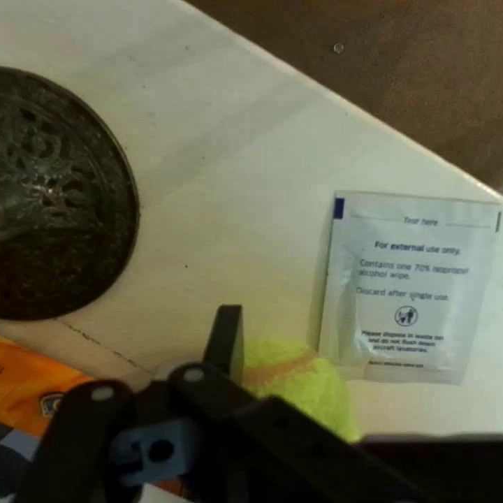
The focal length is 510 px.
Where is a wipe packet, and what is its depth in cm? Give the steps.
Position in the image: (412, 243)
Endpoints: (398, 381), (419, 197)
Size in pixels = sqrt((419 - 398)^2 + (381 - 197)^2) = 185 px
Actual size: about 7.7 cm
Depth = focal length * actual size / size in pixels = 510 * 7.7 / 185 = 21.2 cm
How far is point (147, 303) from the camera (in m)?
0.201
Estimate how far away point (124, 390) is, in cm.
10.9
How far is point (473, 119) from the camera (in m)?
1.220
